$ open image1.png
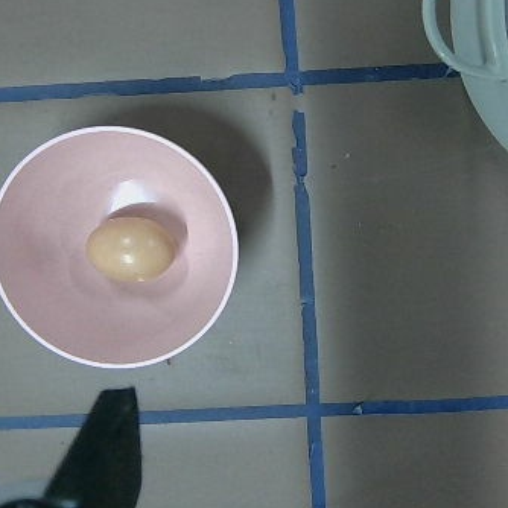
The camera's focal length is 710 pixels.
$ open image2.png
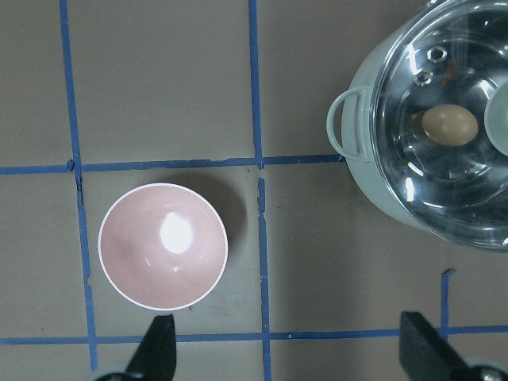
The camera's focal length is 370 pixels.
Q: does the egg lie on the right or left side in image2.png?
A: right
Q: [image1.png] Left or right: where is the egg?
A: left
